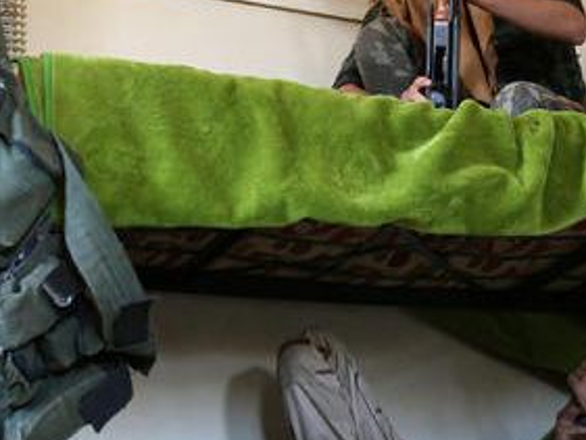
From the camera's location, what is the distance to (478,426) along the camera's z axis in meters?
3.00

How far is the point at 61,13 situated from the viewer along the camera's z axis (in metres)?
2.91

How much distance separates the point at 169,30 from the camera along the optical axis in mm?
3003

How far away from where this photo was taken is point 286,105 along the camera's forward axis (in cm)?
218

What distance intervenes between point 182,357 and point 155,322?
89 mm

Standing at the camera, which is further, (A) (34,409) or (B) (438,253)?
(B) (438,253)

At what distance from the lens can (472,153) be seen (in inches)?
89.5

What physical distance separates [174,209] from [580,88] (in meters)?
1.13

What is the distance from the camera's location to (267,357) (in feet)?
9.35

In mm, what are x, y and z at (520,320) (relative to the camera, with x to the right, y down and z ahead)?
(464, 205, 3041)

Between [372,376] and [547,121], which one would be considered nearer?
[547,121]

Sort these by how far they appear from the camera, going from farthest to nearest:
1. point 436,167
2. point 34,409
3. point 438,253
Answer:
point 438,253 > point 436,167 > point 34,409

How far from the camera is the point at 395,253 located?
8.79ft

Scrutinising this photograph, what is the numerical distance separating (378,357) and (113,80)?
1.09 m

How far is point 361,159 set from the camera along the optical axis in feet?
7.25

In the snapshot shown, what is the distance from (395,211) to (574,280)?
0.88 m

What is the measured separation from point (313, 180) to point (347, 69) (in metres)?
0.85

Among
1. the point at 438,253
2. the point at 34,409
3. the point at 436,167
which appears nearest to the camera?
the point at 34,409

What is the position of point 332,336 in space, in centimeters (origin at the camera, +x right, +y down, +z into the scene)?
(7, 20, 262)

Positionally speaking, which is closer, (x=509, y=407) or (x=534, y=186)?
(x=534, y=186)

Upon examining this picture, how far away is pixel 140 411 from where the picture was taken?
2714mm

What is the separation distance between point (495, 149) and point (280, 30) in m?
0.93

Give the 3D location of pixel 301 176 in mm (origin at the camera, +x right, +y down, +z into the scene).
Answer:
(12, -63, 2157)
